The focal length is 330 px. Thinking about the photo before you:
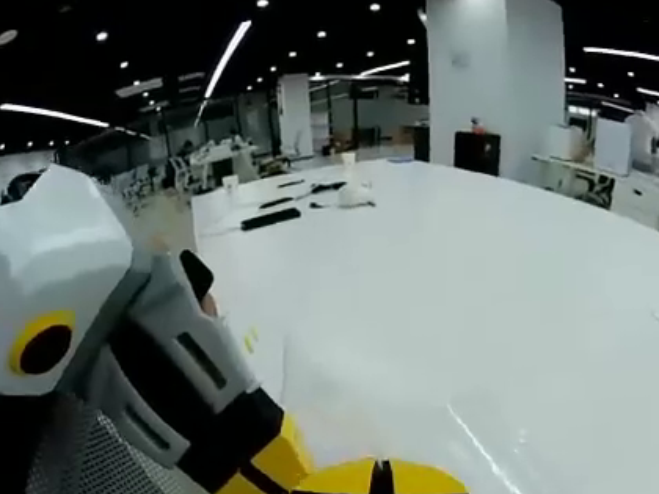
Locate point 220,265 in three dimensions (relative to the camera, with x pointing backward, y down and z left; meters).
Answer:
(-0.655, 0.033, 0.224)

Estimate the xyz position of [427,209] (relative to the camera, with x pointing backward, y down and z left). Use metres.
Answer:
(-0.868, -0.106, -0.262)

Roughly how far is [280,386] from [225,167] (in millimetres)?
4609

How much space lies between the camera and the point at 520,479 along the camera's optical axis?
7.30 inches

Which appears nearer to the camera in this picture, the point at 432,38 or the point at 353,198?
the point at 353,198

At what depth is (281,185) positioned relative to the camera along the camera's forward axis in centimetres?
132.9

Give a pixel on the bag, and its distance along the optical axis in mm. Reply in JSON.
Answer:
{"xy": [502, 469], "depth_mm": 199}

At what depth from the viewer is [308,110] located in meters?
5.729

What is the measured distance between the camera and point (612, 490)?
139 millimetres

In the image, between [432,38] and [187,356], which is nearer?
[187,356]

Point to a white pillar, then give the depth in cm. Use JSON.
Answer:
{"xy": [495, 54], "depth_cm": 202.7}

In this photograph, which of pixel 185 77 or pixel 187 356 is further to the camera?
pixel 185 77

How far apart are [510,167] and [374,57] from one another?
13.438ft

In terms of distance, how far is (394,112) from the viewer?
214.65 inches

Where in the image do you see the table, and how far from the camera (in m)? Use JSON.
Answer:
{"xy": [581, 336], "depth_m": 0.328}

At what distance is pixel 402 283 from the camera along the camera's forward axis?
20.10 inches

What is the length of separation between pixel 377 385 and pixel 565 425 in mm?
200

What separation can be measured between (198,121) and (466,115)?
5.072m

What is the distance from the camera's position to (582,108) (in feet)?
11.629

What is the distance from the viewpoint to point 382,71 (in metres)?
5.365
